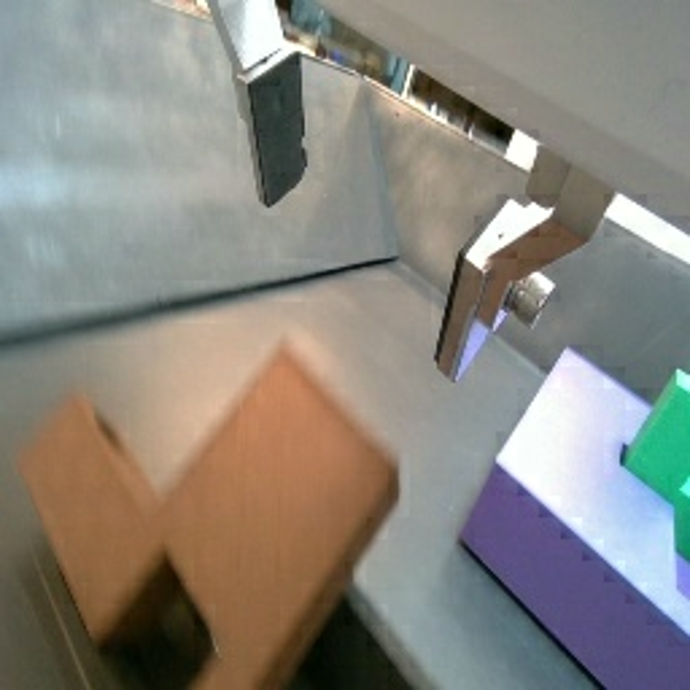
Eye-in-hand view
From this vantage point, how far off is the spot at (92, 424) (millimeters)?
168 millimeters
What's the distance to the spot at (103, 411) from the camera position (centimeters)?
24.2 centimeters
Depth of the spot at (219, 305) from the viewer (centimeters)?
35.9 centimeters
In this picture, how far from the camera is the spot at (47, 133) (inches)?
11.1 inches
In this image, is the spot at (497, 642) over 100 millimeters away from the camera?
yes
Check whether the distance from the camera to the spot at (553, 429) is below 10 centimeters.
no
